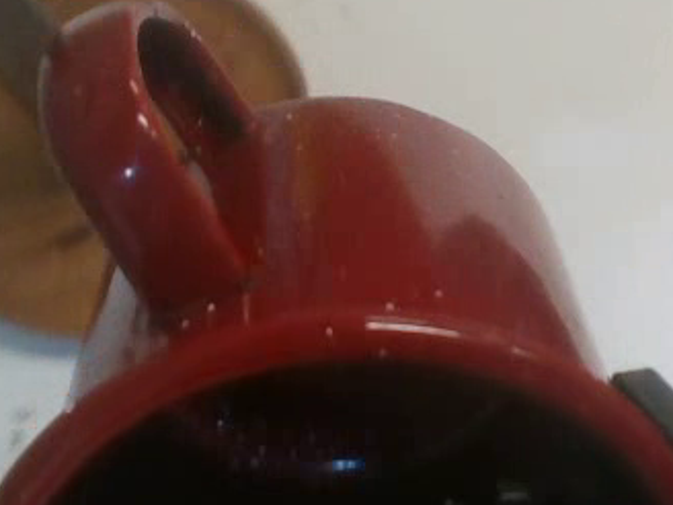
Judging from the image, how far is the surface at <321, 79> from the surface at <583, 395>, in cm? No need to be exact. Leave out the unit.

35

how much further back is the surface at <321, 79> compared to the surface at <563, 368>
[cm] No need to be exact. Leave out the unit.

34

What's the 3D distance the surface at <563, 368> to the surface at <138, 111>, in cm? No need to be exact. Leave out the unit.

5

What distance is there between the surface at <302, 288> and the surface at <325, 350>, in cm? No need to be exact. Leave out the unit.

1

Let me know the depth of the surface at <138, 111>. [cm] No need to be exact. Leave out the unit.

13

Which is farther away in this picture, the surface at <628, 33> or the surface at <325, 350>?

surface at <628, 33>

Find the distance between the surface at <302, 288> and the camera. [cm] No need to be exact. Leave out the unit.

13

